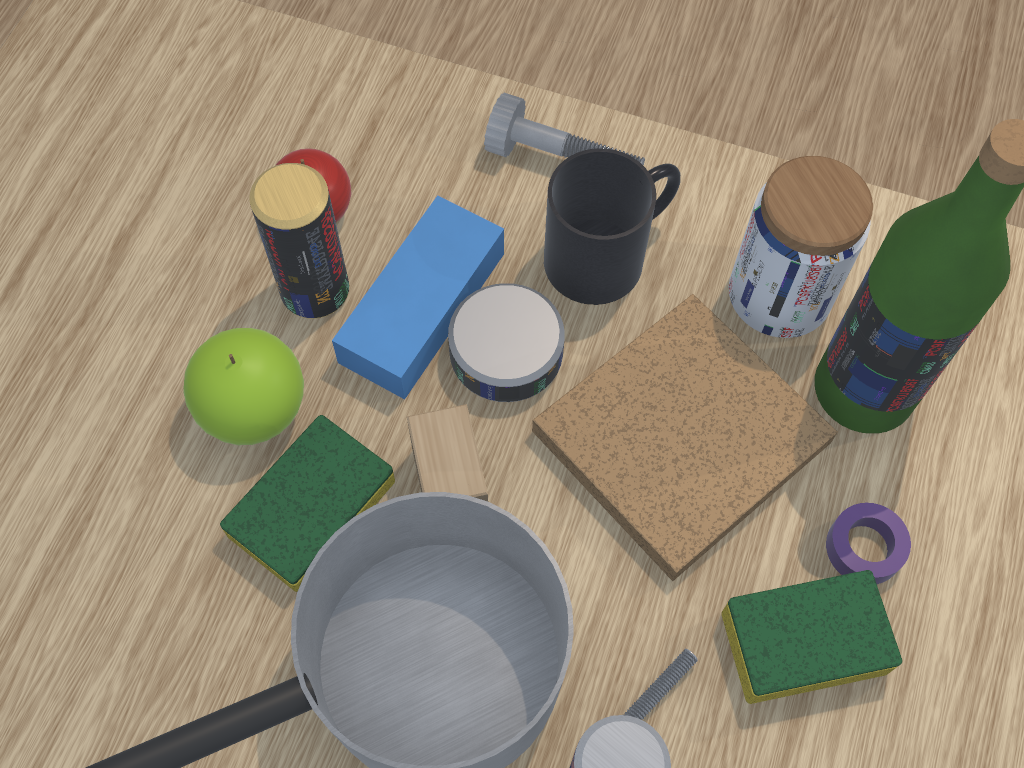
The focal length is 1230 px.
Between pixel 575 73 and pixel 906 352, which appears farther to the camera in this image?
pixel 575 73

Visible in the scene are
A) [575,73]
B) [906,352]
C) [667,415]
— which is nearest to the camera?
[906,352]

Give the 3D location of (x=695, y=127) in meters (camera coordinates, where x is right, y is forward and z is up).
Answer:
(0.265, 1.781, 0.370)

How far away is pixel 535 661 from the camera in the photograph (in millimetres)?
824

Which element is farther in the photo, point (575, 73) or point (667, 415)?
point (575, 73)

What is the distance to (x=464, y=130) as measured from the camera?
3.325ft

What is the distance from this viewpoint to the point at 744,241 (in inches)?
34.78

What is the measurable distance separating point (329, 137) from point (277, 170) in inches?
7.27

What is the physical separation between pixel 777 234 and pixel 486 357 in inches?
8.68

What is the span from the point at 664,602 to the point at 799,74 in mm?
1195

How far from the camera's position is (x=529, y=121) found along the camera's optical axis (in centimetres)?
97.8

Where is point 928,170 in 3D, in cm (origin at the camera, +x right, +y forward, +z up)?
(59.2, 175.2, 30.3)

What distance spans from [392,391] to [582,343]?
0.484 ft

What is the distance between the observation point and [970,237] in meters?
0.698

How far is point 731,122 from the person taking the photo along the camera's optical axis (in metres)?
1.785

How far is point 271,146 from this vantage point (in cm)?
100.5

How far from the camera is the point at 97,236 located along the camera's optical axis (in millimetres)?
967
